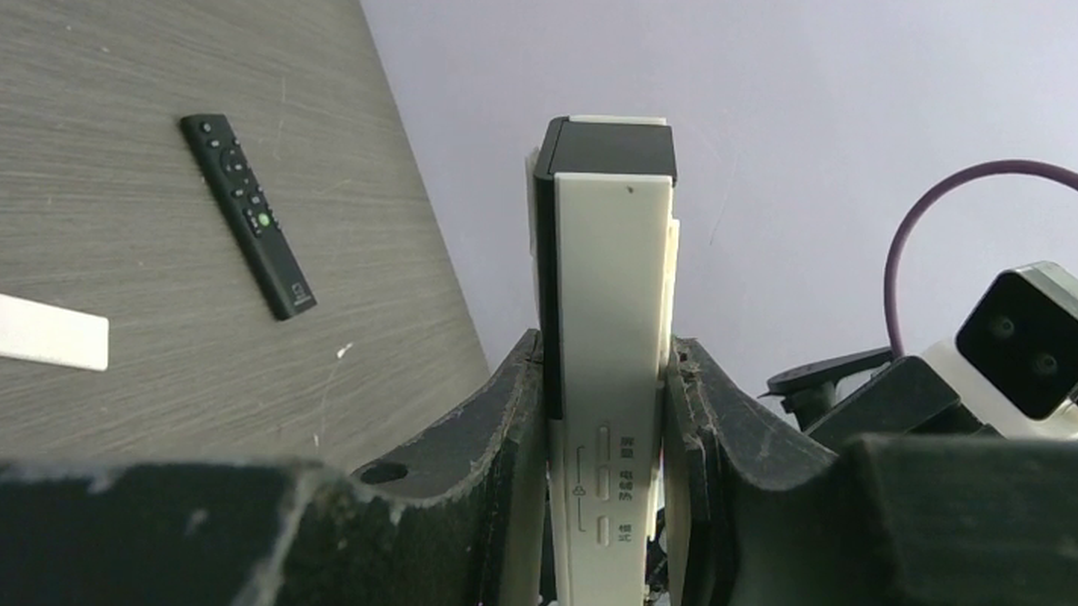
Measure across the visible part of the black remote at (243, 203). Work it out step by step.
Actual size ≈ 15.0 cm
Edges: (199, 115), (298, 313)
Size in pixels = sqrt((298 - 199)^2 + (313 - 115)^2) = 221 px
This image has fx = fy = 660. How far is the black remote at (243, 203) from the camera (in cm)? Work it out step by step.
Distance = focal length * actual size / size in pixels = 660 * 15.0 / 221 = 44.8 cm
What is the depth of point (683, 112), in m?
0.812
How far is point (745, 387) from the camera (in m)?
0.812
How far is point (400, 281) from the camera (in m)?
0.666
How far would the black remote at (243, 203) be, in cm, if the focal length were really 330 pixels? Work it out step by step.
Distance = focal length * actual size / size in pixels = 330 * 15.0 / 221 = 22.4 cm
